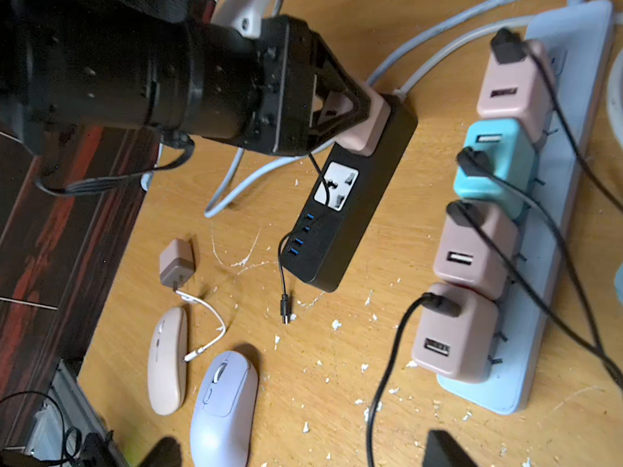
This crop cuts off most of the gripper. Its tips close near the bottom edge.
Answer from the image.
Are my finger tips less than 15 centimeters off from the wireless mouse @ x=227, y=391? Yes or no? -> no
To grab the charger @ x=452, y=346, do I steer left or right? -> My answer: right.
How far must I push the gripper forward so the fingertips line up with the charger @ x=452, y=346? -> Roughly 7.9 centimeters ahead of the tips.
